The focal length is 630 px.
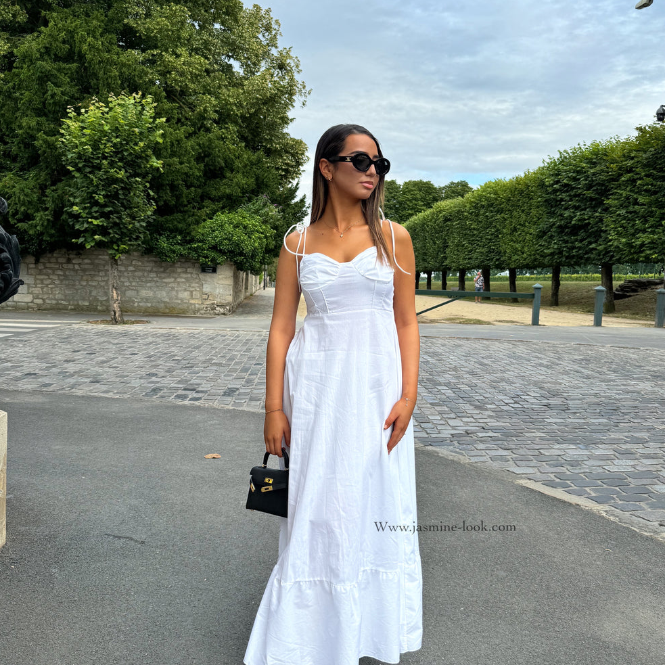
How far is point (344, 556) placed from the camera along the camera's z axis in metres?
2.11

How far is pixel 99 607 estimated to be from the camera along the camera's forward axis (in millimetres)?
2805

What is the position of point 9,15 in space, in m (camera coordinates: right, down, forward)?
(-11.23, -11.04, 21.72)

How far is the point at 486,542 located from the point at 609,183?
93.4 ft

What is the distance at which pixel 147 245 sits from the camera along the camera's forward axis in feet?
67.9

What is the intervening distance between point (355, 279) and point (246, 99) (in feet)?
81.2

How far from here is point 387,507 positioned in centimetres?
223

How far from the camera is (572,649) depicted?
256 cm

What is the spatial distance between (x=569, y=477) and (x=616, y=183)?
26367 millimetres

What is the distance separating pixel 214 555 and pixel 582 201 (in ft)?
99.3

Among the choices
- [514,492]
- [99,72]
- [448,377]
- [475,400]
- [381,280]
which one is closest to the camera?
[381,280]

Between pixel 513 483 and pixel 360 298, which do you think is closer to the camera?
pixel 360 298

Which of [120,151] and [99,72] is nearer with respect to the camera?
[120,151]

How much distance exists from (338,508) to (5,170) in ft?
71.9

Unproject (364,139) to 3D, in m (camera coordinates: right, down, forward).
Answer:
(0.12, -0.69, 2.22)

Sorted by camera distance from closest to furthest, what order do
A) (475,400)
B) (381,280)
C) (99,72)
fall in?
1. (381,280)
2. (475,400)
3. (99,72)

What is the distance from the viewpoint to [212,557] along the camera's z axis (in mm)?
3341

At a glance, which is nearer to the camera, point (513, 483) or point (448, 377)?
point (513, 483)

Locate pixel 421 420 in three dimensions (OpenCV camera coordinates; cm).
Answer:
(95, 95, 675)

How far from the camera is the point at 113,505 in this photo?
4050mm

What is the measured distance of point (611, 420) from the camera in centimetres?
673

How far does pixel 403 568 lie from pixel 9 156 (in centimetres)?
2270

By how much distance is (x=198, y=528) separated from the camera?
373 cm
